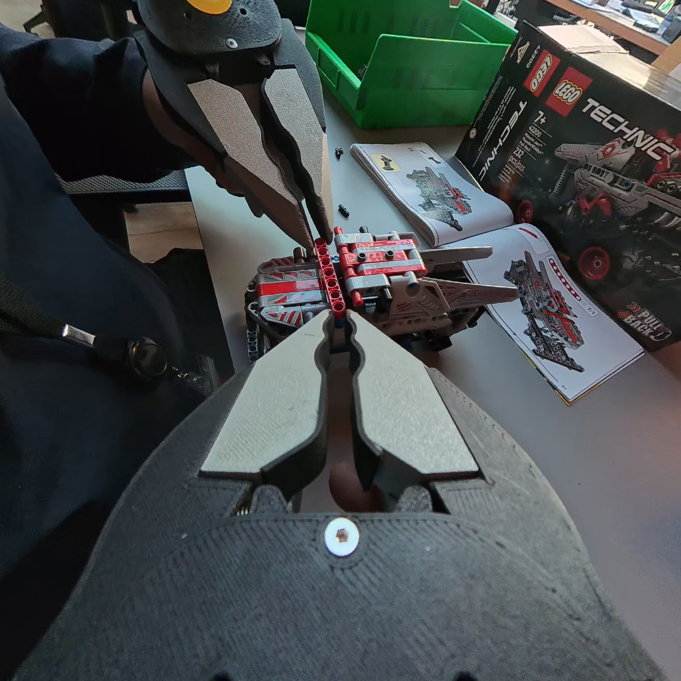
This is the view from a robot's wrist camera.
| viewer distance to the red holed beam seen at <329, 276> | 15.7 centimetres. |
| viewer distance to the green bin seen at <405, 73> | 37.4 centimetres. |
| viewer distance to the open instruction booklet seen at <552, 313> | 28.9 centimetres. |
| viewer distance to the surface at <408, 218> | 32.9 centimetres. |
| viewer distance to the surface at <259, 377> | 9.1 centimetres. |
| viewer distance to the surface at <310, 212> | 17.4 centimetres. |
